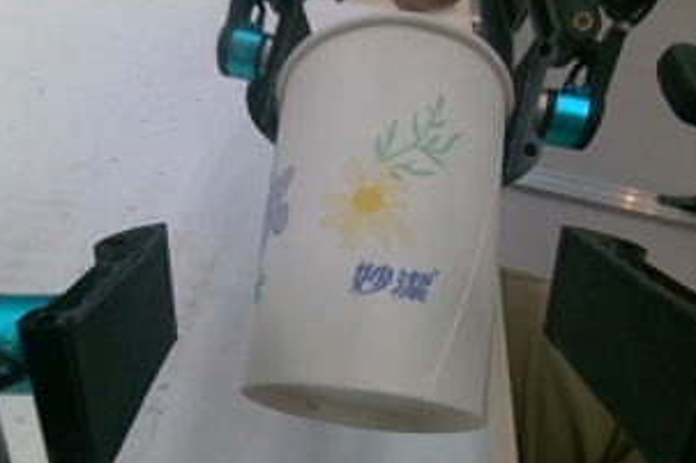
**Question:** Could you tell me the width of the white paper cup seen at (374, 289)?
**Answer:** 52mm

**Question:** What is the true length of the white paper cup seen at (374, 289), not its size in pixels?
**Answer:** 88mm

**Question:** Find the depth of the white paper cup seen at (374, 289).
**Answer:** 100mm

